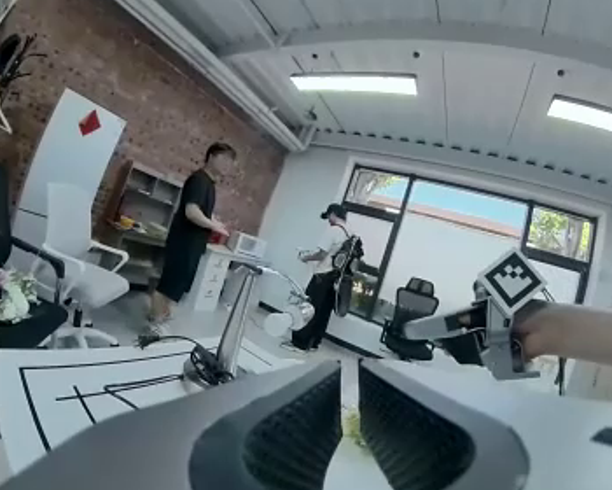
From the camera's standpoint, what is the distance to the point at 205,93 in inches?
109.94

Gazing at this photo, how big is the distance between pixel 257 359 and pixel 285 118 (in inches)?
154.87

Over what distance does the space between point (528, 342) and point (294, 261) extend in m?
3.690

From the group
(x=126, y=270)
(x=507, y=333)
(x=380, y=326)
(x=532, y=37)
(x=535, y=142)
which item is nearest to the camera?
(x=507, y=333)

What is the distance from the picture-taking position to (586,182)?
198.6 cm

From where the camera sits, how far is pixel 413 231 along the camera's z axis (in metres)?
3.295

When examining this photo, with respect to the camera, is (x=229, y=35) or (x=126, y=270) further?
(x=126, y=270)

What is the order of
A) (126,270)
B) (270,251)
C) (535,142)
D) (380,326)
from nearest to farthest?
(535,142) → (126,270) → (380,326) → (270,251)

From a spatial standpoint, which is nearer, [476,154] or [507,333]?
[507,333]

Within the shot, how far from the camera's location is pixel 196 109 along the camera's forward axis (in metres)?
2.789

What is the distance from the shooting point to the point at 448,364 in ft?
8.708

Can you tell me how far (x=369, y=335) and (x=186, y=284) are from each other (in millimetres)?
2319

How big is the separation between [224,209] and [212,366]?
3388mm

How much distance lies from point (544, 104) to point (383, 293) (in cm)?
281.6

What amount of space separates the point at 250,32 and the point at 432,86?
6.203ft

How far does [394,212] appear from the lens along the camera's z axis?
11.319 feet

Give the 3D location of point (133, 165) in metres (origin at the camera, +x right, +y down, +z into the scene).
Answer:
(-1.713, -0.747, 2.352)

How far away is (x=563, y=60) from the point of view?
3.048 ft

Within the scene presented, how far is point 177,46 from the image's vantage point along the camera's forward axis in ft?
7.037

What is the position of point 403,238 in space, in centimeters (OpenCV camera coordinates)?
(129.3, -7.2, 335.3)

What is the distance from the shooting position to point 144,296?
2772 millimetres

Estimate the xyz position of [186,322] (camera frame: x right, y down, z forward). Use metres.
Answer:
(-1.218, 0.788, 2.579)
